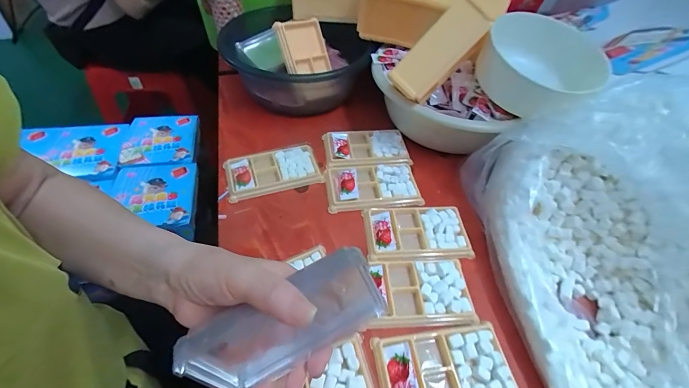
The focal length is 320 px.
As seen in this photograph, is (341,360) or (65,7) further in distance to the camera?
(65,7)

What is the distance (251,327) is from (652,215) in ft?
1.46

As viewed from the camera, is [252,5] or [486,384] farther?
[252,5]

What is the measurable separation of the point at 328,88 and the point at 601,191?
1.340 ft

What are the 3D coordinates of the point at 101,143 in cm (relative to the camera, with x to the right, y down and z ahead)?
(-53.8, -11.2, 70.2)

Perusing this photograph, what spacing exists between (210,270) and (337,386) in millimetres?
176

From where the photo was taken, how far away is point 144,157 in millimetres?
667

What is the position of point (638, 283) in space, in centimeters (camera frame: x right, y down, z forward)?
(34.8, 10.6, 37.5)

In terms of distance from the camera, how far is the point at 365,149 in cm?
53.0

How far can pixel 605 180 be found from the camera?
0.39m

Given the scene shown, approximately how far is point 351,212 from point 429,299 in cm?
15.4

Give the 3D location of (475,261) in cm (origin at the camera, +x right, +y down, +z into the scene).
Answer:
(16.9, 8.7, 41.0)

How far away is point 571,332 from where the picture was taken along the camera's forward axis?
337 millimetres

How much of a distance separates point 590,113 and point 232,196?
0.46 m

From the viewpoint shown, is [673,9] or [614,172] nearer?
[614,172]

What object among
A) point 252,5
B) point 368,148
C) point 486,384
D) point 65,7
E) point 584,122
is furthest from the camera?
point 65,7

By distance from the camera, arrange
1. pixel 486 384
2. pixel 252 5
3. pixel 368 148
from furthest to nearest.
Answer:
pixel 252 5 → pixel 368 148 → pixel 486 384

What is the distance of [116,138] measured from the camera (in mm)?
713

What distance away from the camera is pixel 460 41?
52.9cm

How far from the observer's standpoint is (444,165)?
51.5 centimetres

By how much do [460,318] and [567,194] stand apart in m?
0.20

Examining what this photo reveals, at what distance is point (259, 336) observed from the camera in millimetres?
268

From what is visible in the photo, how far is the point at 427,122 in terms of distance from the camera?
474mm
